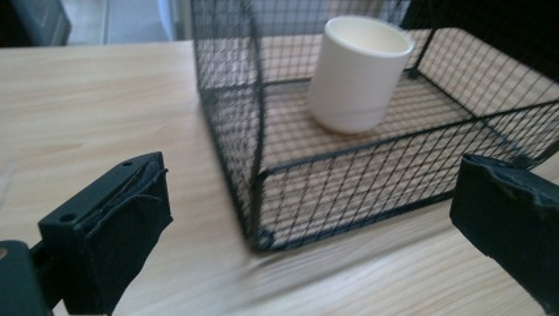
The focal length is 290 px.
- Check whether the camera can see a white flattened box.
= no
- Identify the one closer to the camera: point (52, 25) or the mug at (356, 73).
= mug at (356, 73)
